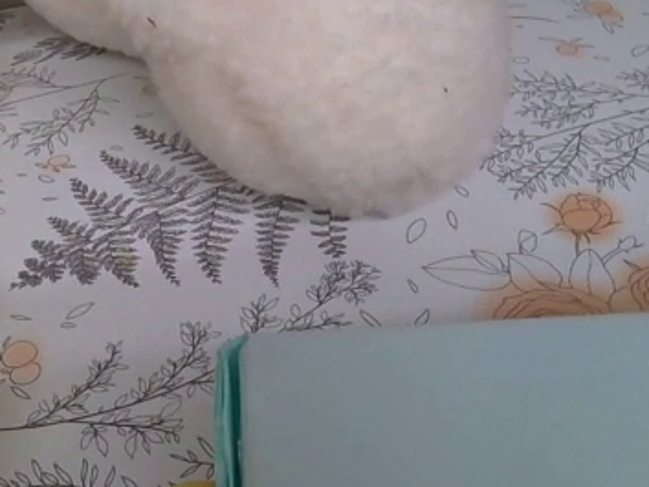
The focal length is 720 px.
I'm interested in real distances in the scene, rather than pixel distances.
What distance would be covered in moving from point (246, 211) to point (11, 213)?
83 millimetres

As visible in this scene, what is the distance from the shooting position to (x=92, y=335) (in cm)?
20.2

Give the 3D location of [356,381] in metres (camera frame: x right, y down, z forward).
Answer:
(0.003, 0.014, 0.073)

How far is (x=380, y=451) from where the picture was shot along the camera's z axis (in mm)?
66

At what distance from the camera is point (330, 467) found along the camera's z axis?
0.213ft

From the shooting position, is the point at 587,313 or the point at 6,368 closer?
the point at 6,368

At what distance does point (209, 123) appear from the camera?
20.5 centimetres

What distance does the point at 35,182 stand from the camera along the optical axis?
251 mm

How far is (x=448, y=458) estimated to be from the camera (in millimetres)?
66

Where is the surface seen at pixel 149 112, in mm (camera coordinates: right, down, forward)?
(-71, -53, 284)

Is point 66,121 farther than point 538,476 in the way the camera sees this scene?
Yes

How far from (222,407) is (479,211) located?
187 mm

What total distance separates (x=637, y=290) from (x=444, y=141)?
7.5 cm

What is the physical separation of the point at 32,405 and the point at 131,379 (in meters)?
0.027

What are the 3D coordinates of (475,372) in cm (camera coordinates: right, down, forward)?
(1.5, 1.3, 7.4)

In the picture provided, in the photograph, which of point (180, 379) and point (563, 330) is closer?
point (563, 330)

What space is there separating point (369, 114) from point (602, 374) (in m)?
0.125

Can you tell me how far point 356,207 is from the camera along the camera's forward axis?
0.222 m

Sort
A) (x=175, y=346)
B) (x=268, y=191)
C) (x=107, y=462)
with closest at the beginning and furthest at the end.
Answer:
(x=107, y=462) → (x=175, y=346) → (x=268, y=191)

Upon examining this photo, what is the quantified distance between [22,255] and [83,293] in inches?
1.16

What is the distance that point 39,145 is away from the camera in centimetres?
26.8

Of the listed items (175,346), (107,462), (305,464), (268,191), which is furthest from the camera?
(268,191)

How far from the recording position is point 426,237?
0.236 metres
